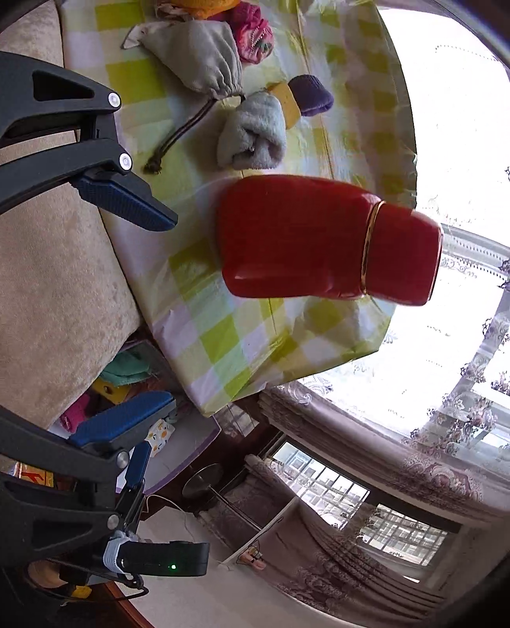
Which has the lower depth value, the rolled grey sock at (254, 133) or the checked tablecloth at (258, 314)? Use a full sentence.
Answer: In the depth comparison of the rolled grey sock at (254, 133) and the checked tablecloth at (258, 314), the closer one is the rolled grey sock.
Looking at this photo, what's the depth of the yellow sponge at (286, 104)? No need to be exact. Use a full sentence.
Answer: The distance between the lens and the yellow sponge at (286, 104) is 23cm.
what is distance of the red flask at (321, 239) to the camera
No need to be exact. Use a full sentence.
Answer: The red flask at (321, 239) has a depth from the camera of 18cm.
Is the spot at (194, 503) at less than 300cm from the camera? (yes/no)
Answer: yes
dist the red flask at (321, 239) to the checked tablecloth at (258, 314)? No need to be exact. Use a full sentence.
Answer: The segment joining the red flask at (321, 239) and the checked tablecloth at (258, 314) has a length of 20cm.
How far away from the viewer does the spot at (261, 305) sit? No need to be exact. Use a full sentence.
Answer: The distance between the lens and the spot at (261, 305) is 37cm.
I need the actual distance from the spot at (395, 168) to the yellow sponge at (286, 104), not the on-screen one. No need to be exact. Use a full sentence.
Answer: The estimated distance from the yellow sponge at (286, 104) to the spot at (395, 168) is 36cm.
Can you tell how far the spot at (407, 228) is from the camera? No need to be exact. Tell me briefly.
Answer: Measured from the camera, the spot at (407, 228) is 15cm away.
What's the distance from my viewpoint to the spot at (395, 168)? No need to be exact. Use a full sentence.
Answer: The estimated depth of the spot at (395, 168) from the camera is 41cm.
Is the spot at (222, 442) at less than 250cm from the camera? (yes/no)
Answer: yes
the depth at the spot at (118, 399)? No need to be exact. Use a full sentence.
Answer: Along the camera's viewing axis, the spot at (118, 399) is 34cm out.
